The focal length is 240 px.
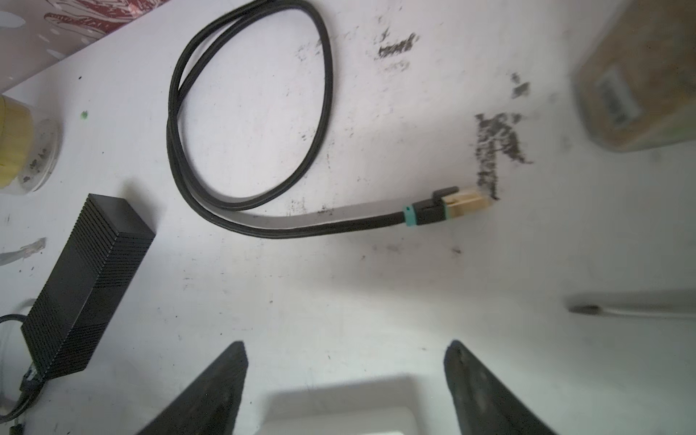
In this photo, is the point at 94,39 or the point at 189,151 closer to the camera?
the point at 189,151

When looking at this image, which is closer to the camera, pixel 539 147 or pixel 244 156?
pixel 539 147

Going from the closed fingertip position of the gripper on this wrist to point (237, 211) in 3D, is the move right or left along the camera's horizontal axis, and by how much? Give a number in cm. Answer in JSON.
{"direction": "left", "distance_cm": 8.7}

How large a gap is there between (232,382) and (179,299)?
15.4 cm

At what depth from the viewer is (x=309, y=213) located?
0.170 m

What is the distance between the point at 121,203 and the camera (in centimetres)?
23.6

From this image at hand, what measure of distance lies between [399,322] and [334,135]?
4.77 inches

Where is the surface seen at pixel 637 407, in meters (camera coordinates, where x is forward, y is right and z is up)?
(0.101, 0.120, -0.075)

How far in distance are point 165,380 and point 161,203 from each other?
0.140 metres

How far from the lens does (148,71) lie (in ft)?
0.882

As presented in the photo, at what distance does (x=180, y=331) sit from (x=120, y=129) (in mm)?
226

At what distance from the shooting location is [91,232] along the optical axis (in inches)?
8.38

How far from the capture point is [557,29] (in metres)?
0.133

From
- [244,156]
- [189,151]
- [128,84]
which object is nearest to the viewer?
[244,156]

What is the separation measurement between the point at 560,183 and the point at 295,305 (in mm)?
164

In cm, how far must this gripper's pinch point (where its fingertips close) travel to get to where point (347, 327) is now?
5.6

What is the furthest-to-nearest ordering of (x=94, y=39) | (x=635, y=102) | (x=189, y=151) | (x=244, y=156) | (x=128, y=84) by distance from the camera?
(x=94, y=39), (x=128, y=84), (x=189, y=151), (x=244, y=156), (x=635, y=102)

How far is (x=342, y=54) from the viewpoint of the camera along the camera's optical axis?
0.594 feet

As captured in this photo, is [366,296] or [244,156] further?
[244,156]

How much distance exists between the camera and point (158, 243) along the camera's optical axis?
0.722ft

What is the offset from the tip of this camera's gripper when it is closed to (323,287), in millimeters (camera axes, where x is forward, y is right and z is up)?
(64, -15, 6)

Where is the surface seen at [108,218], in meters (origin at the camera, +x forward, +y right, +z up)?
(0.206, -0.203, -0.004)

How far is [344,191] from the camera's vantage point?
16.3 centimetres

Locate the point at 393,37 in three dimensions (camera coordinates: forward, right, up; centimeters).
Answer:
(16.8, 3.1, 11.4)

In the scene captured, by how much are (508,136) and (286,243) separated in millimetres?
150

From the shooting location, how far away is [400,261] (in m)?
0.144

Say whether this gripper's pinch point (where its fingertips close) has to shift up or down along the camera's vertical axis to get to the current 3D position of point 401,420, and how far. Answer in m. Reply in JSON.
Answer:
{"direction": "down", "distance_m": 0.053}
